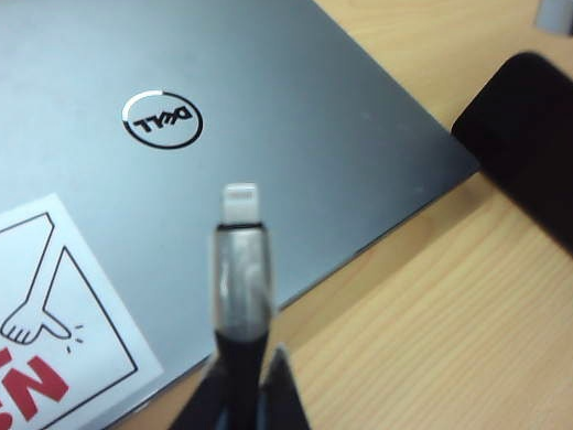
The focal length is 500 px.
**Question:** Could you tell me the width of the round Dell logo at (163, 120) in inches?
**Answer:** around 1.6 inches

